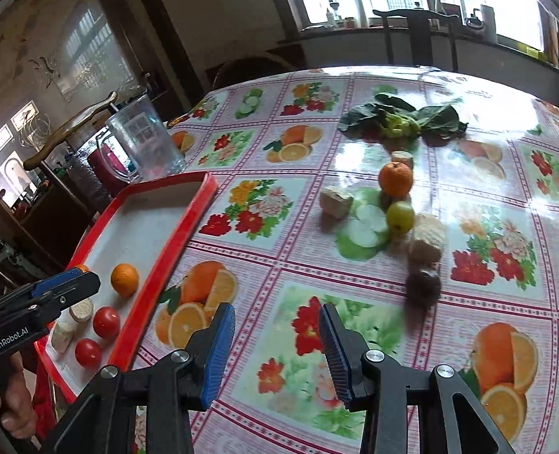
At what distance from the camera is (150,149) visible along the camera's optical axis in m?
0.338

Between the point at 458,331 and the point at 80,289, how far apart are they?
0.895 feet

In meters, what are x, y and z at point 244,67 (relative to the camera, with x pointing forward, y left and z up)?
(1.483, 0.240, 1.144)

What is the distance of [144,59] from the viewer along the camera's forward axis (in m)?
1.170

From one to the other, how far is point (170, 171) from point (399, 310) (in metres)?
0.378

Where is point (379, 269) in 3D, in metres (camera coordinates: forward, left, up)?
(0.173, -0.075, -0.031)

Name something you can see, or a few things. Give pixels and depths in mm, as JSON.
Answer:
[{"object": "floral desk", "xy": [349, 90], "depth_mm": 358}, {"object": "green round fruit", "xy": [400, 216], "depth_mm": 177}, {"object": "dark blurred fruit", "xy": [423, 287], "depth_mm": 134}]

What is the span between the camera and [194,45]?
1.363 meters

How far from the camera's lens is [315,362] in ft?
0.460

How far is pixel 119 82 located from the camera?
3.851 feet

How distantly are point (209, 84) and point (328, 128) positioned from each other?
70.37 inches

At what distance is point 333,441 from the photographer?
0.100 meters

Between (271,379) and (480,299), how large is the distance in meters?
0.159

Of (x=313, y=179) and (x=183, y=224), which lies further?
(x=313, y=179)

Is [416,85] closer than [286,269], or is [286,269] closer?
[286,269]

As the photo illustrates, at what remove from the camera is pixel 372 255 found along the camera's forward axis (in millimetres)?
183

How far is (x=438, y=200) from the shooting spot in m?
0.198

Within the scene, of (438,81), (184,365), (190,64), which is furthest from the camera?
(190,64)
